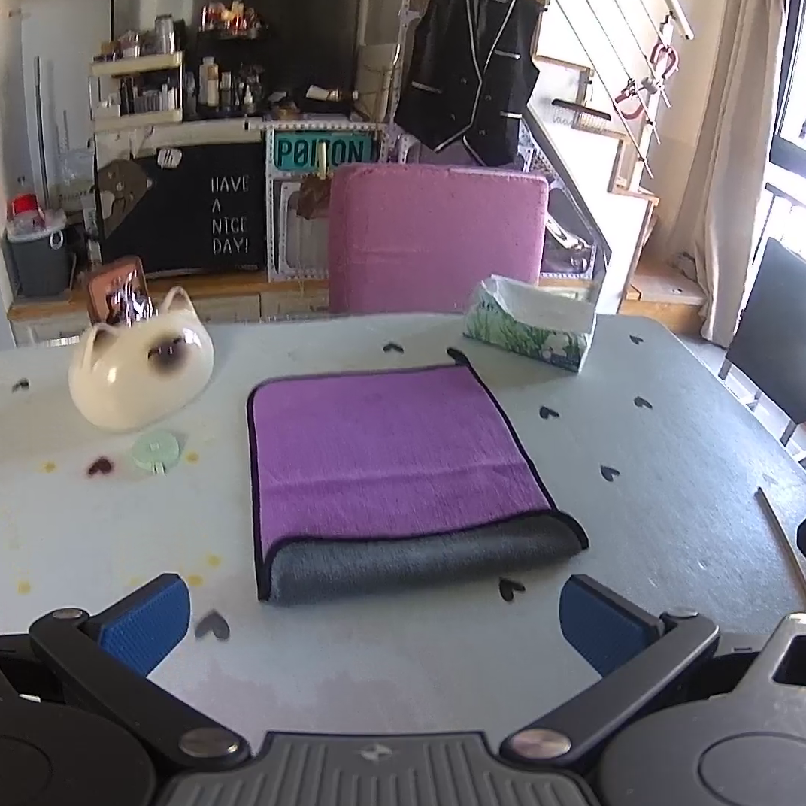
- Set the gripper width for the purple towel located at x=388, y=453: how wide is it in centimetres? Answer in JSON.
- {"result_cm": 29.4}
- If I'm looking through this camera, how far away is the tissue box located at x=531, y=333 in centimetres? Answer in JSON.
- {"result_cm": 72.4}
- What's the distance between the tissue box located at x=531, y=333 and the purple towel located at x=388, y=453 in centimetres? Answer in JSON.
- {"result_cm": 29.0}
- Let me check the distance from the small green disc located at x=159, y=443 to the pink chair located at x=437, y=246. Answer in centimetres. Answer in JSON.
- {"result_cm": 141.8}
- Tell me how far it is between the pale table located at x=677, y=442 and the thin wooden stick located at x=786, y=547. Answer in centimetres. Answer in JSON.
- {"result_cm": 20.1}
